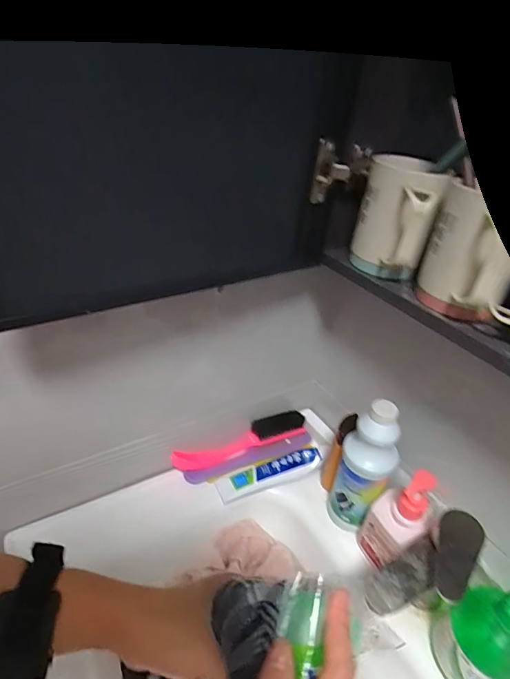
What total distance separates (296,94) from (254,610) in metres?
0.358

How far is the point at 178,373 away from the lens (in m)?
0.523

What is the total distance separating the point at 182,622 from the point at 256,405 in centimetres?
38.6

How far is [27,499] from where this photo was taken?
47.8 centimetres

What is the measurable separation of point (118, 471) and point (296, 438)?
28.0cm

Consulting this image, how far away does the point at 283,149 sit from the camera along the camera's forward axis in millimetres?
348

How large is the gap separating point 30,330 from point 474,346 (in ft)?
1.297

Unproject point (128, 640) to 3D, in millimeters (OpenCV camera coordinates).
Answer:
(-80, 192, 258)

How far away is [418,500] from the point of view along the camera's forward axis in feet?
1.474

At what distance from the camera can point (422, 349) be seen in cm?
65.9

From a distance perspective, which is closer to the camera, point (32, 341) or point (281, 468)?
point (32, 341)

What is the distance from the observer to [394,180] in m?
0.373

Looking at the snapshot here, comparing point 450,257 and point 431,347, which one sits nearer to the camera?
point 450,257

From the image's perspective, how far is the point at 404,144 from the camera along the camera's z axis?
0.448 metres

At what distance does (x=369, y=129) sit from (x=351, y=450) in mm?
357

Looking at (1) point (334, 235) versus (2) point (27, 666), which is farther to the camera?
(1) point (334, 235)

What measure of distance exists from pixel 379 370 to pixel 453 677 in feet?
1.290

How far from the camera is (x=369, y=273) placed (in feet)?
1.417

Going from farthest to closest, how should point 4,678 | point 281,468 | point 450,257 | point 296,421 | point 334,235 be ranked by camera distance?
point 296,421 > point 281,468 > point 334,235 > point 450,257 > point 4,678

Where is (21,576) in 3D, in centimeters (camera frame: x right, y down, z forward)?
(-15.1, 15.2, 26.1)

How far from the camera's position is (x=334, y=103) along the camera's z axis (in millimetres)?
364

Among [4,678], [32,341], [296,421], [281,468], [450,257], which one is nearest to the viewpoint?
[4,678]

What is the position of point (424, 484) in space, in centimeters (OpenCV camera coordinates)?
(17.9, 15.4, 42.9)
